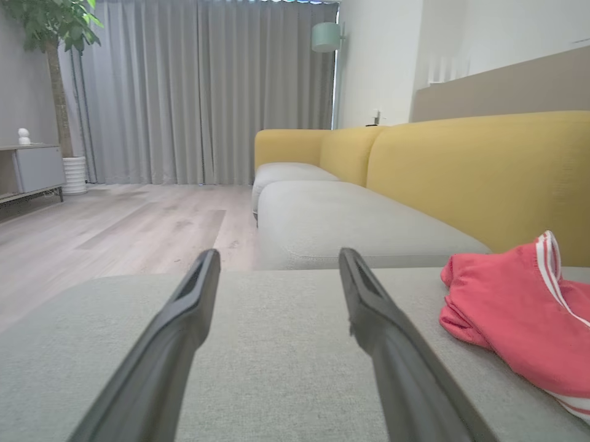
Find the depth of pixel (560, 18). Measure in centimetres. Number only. 123.5
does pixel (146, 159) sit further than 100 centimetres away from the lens Yes
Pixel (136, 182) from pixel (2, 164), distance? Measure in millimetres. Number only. 1593
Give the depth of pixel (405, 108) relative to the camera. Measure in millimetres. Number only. 1952
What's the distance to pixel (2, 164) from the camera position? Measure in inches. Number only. 76.5
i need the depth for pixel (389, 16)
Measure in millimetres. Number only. 2178
